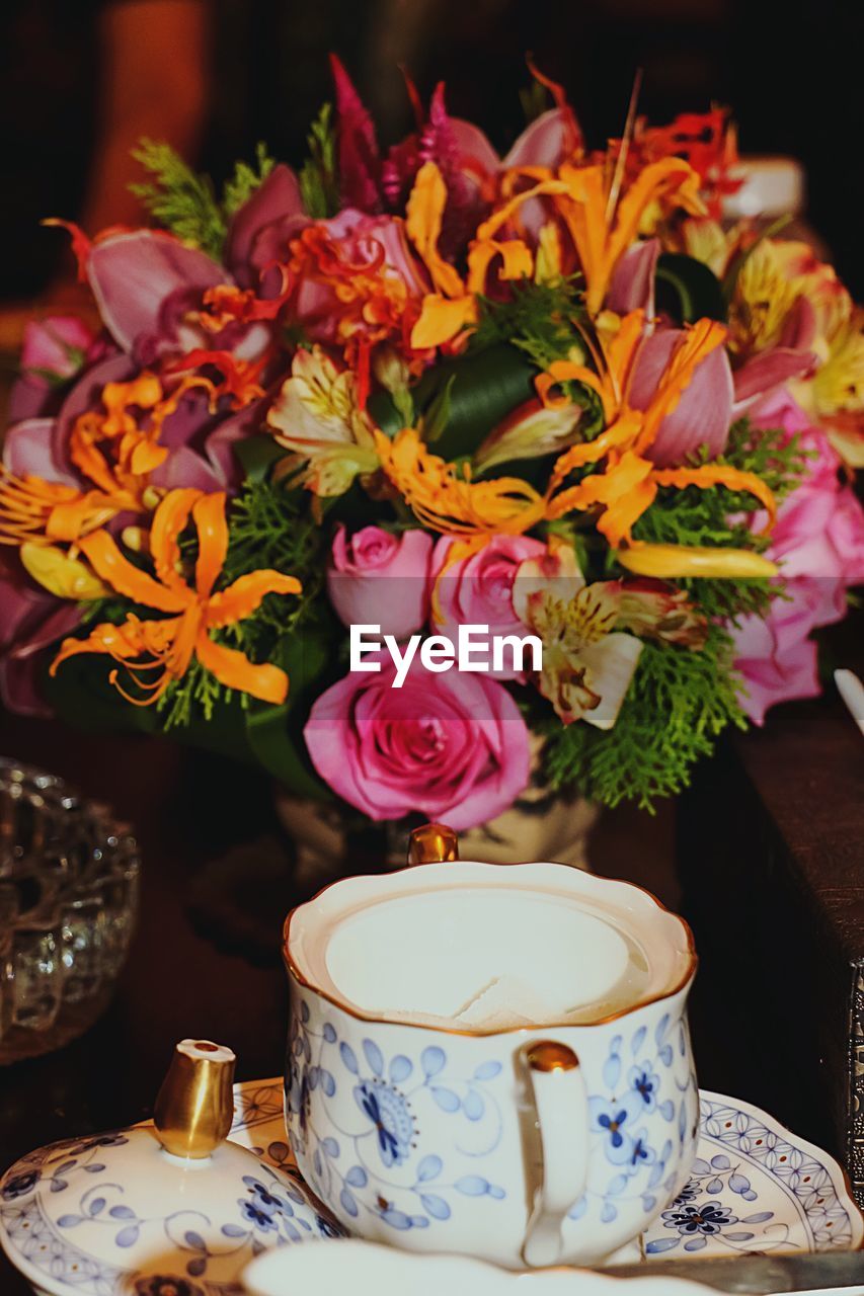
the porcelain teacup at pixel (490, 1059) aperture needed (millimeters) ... 93
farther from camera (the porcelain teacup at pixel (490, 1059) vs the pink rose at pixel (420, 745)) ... pink rose
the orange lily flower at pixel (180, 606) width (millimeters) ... 73
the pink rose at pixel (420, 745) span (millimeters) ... 67
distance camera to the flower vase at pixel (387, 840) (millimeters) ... 750
